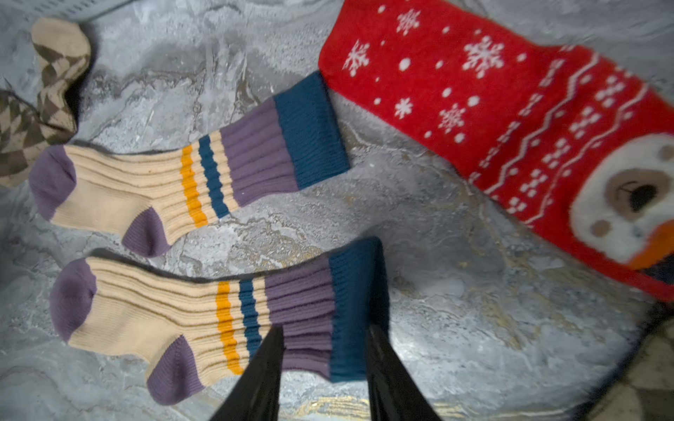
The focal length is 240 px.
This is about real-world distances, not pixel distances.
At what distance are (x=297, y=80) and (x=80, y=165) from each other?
24.2cm

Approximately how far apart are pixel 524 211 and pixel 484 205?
0.021m

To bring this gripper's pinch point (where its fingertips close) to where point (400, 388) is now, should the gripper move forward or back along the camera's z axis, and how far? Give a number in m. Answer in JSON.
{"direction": "back", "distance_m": 0.032}

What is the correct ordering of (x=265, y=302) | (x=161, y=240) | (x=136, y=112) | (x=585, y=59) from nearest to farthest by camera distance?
(x=585, y=59)
(x=265, y=302)
(x=161, y=240)
(x=136, y=112)

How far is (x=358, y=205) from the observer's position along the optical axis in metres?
0.171

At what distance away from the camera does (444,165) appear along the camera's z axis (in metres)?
0.157

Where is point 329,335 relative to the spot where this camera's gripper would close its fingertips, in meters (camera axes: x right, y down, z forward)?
(0.000, 0.034, 0.071)

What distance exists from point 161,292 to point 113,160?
0.137 meters

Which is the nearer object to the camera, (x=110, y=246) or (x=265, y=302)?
(x=265, y=302)

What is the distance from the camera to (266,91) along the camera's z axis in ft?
0.657

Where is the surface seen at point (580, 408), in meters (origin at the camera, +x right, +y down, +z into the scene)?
(0.140, 0.104, 0.130)

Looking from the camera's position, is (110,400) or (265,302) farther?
(110,400)

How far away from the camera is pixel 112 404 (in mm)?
223

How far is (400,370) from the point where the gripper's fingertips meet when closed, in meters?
0.034

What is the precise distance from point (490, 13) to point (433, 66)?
0.168ft

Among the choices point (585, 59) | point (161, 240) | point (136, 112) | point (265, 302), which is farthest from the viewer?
point (136, 112)

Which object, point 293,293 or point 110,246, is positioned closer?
point 293,293

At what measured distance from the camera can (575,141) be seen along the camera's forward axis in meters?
0.122

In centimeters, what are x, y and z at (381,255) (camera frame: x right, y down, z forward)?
(3.6, 3.1, 16.0)

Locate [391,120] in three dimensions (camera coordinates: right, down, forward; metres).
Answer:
(0.044, -0.057, 0.165)

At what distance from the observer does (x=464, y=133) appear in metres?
0.146

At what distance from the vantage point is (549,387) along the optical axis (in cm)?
13.4

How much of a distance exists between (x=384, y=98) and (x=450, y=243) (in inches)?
4.01

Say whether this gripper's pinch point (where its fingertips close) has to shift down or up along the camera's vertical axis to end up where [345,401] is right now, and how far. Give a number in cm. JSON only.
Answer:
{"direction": "down", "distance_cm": 7.6}

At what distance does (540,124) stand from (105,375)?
398 mm

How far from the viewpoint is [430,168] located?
15.9 cm

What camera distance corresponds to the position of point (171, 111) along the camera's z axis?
8.88 inches
